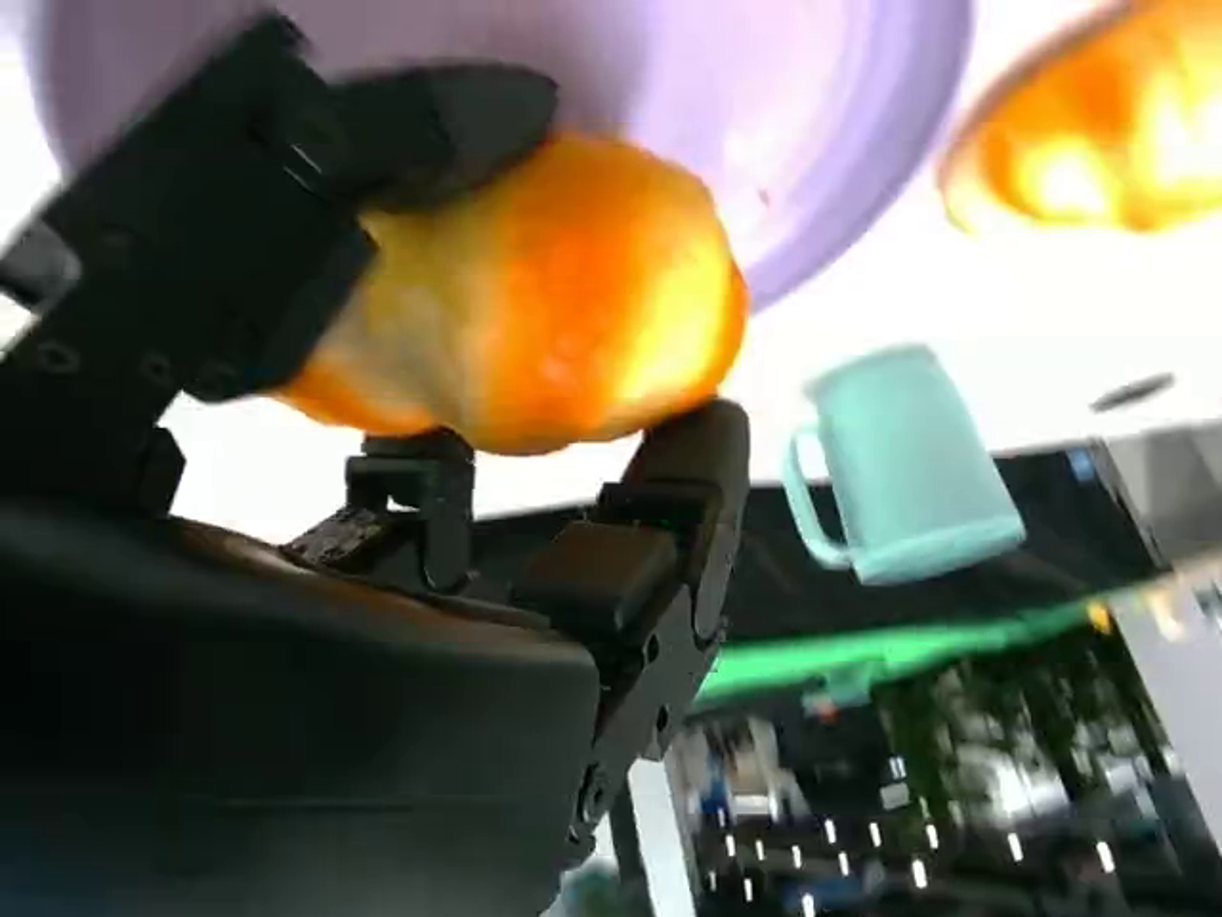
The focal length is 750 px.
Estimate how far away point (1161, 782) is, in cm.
358.2
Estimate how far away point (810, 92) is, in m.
0.186
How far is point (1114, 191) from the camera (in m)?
0.204
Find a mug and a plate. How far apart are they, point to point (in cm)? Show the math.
Mug: pixel (898, 469), depth ≈ 34.0 cm
Plate: pixel (802, 98), depth ≈ 18.8 cm
Gap in the image plane ≈ 12.5 cm
Depth gap = 34.0 - 18.8 = 15.2 cm
Total distance = √(gap in the image plane² + depth gap²) = √(12.5² + 15.2²) = 19.7 cm
